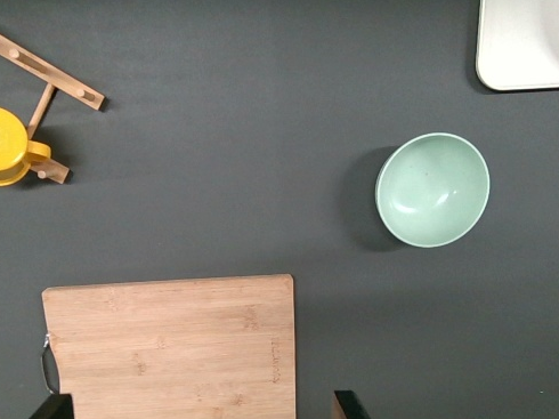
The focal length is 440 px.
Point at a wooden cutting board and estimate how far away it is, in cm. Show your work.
Location: (187, 360)
Opposite edges: (58, 367), (293, 354)
Span in pixels = sqrt((293 - 58)**2 + (367 - 354)**2) = 235 px
Real span ~ 32.4 cm
Depth = focal length * real span / span in pixels = 440 * 32.4 / 235 = 60.7 cm
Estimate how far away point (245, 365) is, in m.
0.608
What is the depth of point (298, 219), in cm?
57.7
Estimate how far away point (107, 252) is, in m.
0.581
